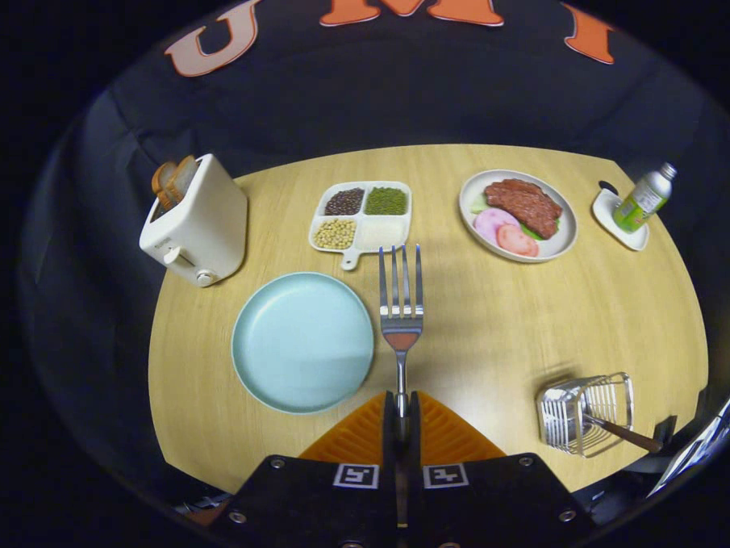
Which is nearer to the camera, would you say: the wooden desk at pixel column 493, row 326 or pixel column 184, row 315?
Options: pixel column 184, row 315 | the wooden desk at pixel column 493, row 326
the wooden desk at pixel column 493, row 326
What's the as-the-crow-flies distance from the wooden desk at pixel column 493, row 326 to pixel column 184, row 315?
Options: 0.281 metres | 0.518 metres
0.518 metres
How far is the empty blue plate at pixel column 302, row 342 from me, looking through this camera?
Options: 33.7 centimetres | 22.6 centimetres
33.7 centimetres
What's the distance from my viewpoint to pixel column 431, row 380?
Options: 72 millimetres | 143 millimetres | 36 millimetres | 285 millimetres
285 millimetres
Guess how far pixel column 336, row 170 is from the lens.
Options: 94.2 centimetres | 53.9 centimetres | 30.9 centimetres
53.9 centimetres
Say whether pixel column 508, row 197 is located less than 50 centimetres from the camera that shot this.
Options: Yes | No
Yes
